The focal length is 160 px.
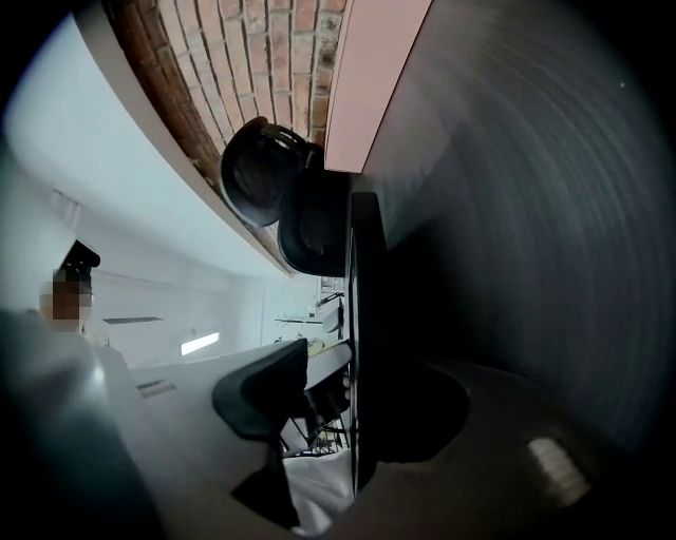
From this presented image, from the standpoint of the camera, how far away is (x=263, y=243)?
1.69m

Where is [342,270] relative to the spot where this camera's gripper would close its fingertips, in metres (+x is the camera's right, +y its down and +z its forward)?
(0.017, -0.042, 0.230)

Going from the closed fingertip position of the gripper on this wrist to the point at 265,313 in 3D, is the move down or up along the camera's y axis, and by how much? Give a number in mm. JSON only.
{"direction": "down", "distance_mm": 1127}

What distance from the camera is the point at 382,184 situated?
0.15 metres

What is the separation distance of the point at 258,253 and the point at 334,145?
163.9 centimetres

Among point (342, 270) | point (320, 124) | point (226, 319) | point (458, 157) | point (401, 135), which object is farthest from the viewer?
point (226, 319)

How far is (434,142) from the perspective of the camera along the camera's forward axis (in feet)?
0.22

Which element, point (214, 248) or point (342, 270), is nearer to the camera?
point (342, 270)

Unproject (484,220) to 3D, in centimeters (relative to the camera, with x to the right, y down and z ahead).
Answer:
(5.4, -1.6, 4.5)

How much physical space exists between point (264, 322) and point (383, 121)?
13.718 ft

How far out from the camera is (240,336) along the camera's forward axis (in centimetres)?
342.0

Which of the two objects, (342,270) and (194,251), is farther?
(194,251)

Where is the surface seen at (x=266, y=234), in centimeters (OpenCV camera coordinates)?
(-68.7, -29.6, 145.3)

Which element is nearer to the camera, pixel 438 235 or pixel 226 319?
pixel 438 235

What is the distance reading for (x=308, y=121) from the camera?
1.385ft

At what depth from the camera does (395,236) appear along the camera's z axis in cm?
12.0

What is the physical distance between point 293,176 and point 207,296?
374.5 centimetres

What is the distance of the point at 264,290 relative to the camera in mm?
3691

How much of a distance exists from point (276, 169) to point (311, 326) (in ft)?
12.37

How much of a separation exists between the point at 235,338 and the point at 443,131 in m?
4.64

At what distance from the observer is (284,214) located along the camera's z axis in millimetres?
281

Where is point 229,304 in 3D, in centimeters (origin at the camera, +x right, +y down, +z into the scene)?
(-271.0, 97.9, 350.6)

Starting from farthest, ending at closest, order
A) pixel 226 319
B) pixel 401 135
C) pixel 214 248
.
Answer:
1. pixel 226 319
2. pixel 214 248
3. pixel 401 135

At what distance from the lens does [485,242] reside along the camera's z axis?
45mm

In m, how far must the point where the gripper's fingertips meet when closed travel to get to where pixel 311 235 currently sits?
0.23

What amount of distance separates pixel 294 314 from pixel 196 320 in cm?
212.0

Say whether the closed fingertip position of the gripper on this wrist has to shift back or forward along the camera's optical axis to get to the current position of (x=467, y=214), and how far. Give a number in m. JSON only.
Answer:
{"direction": "back", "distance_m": 0.053}
